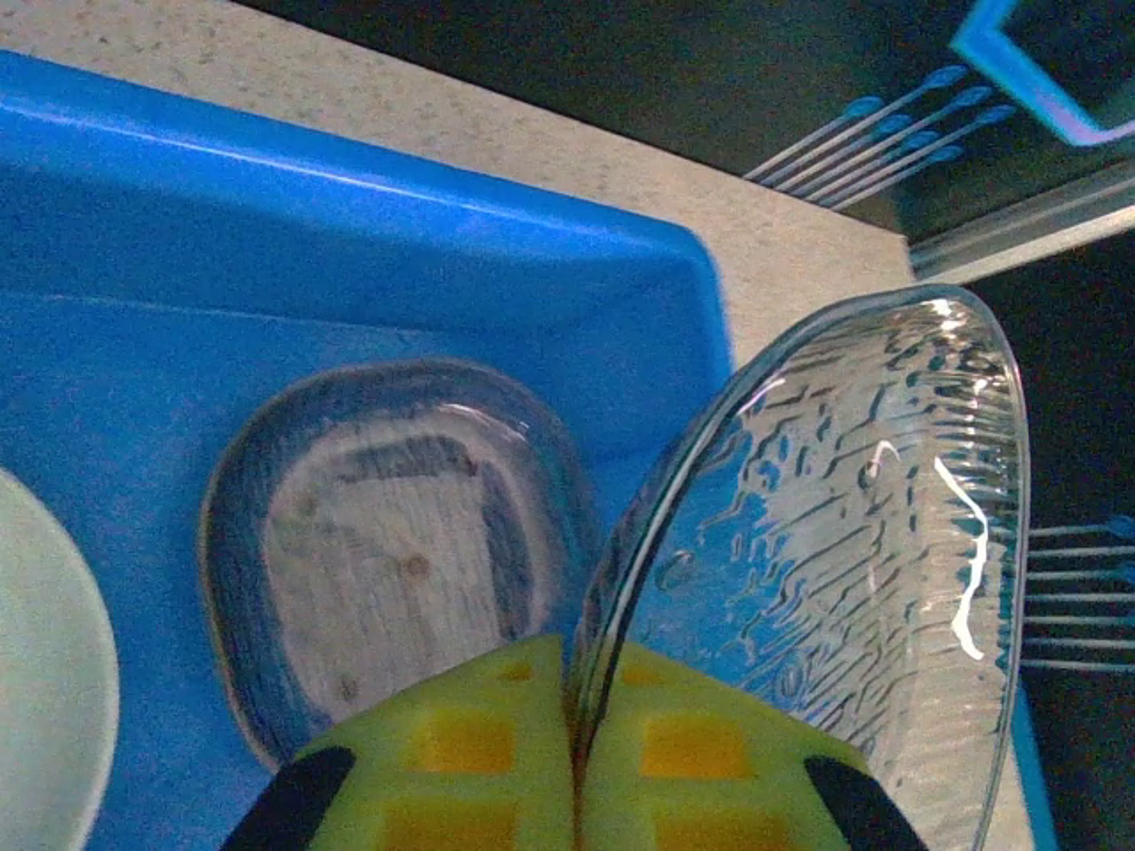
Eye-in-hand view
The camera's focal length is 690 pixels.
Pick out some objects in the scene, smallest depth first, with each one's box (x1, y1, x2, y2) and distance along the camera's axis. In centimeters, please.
- white bowl: [0, 470, 119, 849]; 15.7 cm
- blue plastic bin: [0, 53, 731, 849]; 18.8 cm

